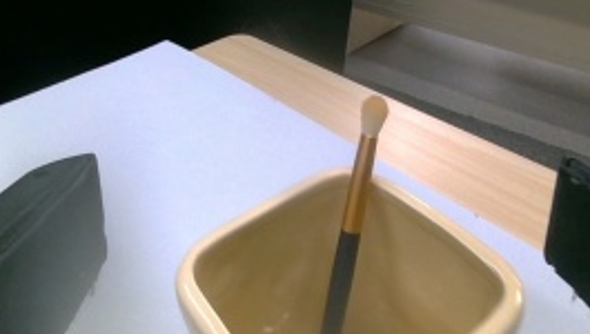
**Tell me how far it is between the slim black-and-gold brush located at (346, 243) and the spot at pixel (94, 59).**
~745 mm

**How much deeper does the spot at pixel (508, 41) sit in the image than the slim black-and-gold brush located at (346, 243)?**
~1191 mm

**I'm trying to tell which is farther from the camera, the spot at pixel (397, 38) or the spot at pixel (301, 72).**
the spot at pixel (397, 38)

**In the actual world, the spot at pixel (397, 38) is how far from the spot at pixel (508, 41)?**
~703 mm

